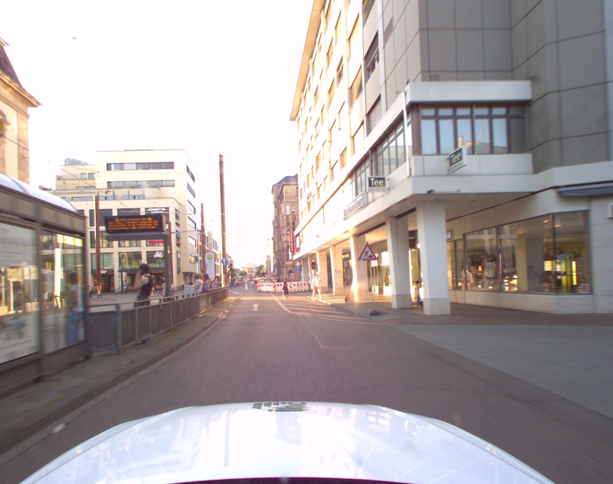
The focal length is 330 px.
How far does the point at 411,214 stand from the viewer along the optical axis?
15.7 metres

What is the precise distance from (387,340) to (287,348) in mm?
2584

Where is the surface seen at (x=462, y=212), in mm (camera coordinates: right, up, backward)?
(6993, 1225, -16051)

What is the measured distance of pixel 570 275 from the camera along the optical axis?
18649 mm

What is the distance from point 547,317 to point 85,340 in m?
12.6

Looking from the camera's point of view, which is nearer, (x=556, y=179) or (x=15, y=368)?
(x=15, y=368)

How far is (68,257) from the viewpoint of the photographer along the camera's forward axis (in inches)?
200

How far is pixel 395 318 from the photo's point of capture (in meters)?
12.2

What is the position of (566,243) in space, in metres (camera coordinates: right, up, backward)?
(13.37, -0.17, -18.76)

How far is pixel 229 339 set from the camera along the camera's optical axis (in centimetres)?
841

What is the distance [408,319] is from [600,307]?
225 inches

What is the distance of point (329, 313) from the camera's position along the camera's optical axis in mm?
15295

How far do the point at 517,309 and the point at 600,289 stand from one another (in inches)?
97.6

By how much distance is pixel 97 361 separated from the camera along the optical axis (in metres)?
5.31

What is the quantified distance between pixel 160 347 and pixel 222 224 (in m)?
23.8

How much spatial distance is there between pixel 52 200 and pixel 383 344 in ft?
23.0

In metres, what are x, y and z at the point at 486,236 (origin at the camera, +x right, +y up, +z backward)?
(8.06, 0.17, -16.08)

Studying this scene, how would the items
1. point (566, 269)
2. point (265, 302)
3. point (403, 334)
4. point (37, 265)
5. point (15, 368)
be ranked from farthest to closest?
point (265, 302), point (566, 269), point (403, 334), point (37, 265), point (15, 368)

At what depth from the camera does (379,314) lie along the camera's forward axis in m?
13.4

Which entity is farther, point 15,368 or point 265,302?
point 265,302

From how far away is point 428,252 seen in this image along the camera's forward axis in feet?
42.1

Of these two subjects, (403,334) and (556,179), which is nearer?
(403,334)

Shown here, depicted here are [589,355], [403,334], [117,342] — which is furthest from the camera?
[403,334]
